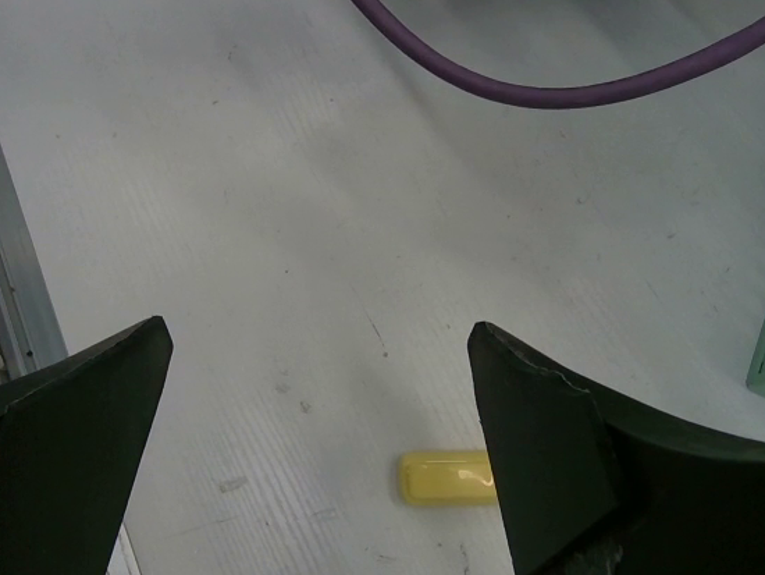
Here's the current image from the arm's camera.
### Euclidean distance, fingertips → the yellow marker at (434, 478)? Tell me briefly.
Measured at the fingertips, my distance to the yellow marker at (434, 478) is 13.0 cm.

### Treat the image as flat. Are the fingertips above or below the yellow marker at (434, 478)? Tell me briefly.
The fingertips appear above the yellow marker at (434, 478) in the image.

